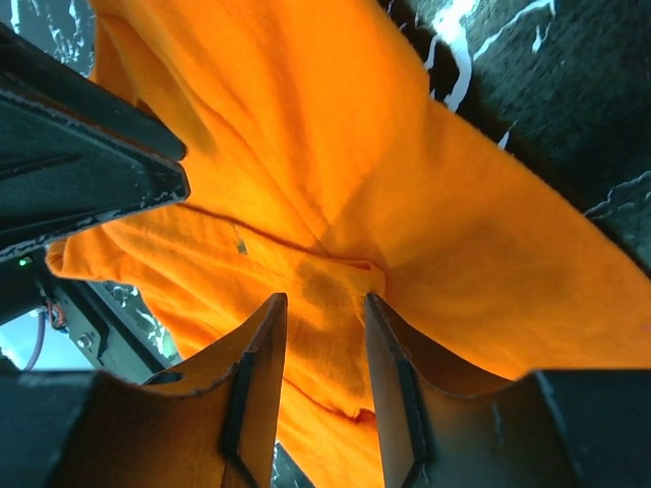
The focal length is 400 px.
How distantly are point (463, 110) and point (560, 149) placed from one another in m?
0.028

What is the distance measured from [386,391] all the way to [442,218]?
5.4cm

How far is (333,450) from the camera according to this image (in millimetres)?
220

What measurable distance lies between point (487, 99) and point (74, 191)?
0.129m

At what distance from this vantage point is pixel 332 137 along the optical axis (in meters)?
0.127

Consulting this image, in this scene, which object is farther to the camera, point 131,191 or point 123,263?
point 123,263

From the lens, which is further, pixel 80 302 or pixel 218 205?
pixel 80 302

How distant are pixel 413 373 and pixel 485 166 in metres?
0.061

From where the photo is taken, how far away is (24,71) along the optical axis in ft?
0.453

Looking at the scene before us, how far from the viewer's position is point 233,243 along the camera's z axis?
0.173m

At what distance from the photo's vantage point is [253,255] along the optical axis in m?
0.167

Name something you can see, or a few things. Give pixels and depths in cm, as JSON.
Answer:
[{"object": "orange cloth", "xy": [356, 153], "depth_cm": 12.5}]

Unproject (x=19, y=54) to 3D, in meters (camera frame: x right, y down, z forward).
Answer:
(-0.106, -0.066, 0.135)

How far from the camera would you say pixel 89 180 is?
5.03 inches

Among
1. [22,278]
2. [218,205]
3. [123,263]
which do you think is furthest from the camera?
[22,278]

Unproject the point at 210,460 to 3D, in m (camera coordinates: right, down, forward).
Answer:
(-0.018, 0.033, 0.061)

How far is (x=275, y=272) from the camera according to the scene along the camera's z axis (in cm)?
16.4

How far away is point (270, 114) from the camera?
0.131 metres
